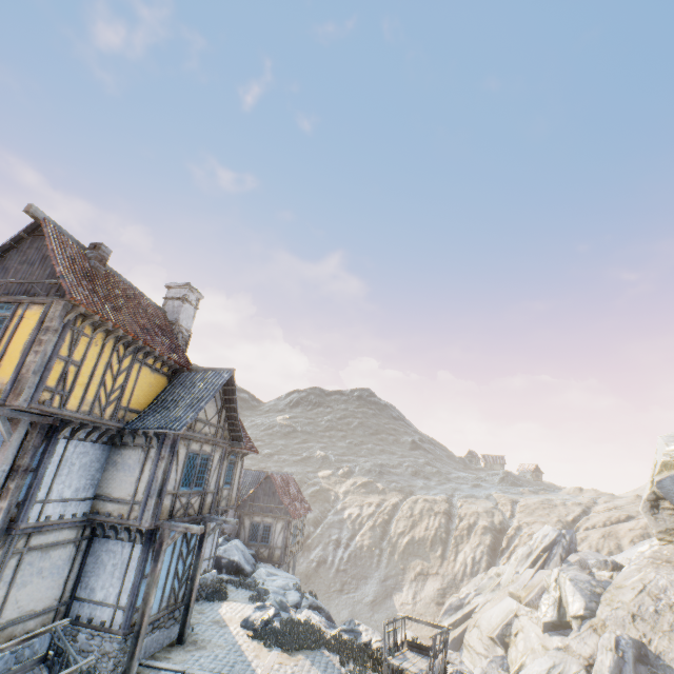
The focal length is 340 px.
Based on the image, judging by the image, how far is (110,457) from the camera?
12102mm

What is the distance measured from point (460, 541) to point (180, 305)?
2021 inches

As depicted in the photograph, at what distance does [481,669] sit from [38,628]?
33.0 m

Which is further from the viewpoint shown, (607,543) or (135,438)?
(607,543)

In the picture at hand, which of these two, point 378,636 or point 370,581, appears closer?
point 378,636

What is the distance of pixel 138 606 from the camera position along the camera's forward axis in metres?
10.8

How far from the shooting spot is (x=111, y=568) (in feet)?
36.6

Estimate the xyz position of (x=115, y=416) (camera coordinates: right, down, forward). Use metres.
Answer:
(-7.61, 2.73, 11.57)

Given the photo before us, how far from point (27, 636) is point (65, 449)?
4.51 meters

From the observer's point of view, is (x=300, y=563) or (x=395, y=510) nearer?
(x=300, y=563)

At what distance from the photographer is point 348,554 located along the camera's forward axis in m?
47.2

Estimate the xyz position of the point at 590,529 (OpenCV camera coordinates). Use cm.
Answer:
(3507, 2661, 4666)

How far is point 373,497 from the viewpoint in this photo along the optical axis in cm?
6544

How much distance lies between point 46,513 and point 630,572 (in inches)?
1514

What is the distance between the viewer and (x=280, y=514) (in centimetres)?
2523

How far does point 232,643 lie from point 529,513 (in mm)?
58006

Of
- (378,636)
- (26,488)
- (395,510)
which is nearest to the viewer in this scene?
(26,488)

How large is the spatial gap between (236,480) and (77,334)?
12209mm

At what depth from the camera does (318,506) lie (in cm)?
6044

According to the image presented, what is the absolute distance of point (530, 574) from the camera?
34000 mm

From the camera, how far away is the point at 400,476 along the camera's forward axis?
78812mm

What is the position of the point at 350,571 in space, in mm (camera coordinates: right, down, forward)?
(1740, 30963, 44531)

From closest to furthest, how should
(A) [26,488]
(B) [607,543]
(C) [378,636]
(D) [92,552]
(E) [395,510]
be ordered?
(A) [26,488] < (D) [92,552] < (C) [378,636] < (B) [607,543] < (E) [395,510]
